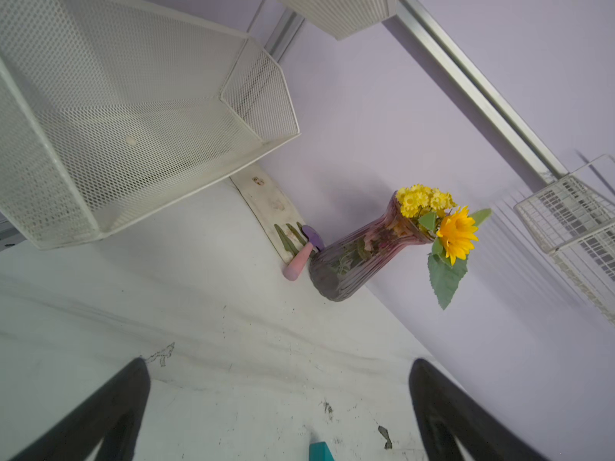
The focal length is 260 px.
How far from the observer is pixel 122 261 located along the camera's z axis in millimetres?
297

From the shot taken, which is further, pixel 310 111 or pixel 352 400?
pixel 310 111

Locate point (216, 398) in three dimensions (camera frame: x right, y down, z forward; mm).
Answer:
(-105, 179, 289)

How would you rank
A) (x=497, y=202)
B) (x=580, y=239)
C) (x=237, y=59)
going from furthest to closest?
1. (x=497, y=202)
2. (x=580, y=239)
3. (x=237, y=59)

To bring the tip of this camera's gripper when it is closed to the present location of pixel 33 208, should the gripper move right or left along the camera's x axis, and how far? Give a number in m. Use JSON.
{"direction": "left", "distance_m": 0.143}

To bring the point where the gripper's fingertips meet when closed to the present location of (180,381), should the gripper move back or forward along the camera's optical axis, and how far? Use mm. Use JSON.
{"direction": "forward", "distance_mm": 179}

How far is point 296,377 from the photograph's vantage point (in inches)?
14.81

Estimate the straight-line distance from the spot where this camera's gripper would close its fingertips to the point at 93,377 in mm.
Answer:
244

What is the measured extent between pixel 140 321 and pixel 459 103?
58.5cm

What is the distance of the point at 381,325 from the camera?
60.4 centimetres

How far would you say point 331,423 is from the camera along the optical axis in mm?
375

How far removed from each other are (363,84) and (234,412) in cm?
54.3

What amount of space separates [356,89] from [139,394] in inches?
21.87

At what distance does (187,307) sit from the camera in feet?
1.06

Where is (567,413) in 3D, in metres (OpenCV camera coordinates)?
(0.595, 0.394, 0.670)

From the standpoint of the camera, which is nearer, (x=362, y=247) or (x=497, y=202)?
(x=362, y=247)

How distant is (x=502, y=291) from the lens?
1.945ft

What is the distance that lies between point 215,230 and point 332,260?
0.23 meters

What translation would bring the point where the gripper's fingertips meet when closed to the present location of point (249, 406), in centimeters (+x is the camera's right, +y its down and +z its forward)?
(-6.1, 14.9, 21.6)

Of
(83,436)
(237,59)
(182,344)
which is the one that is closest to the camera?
(83,436)

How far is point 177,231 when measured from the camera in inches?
14.64

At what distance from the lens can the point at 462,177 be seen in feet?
1.74

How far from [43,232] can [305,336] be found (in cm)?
36.7

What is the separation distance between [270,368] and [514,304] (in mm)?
543

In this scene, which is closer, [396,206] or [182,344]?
[182,344]

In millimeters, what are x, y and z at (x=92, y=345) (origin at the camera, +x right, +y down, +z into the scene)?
(-212, 106, 237)

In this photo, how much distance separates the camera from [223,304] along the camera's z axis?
36.1 centimetres
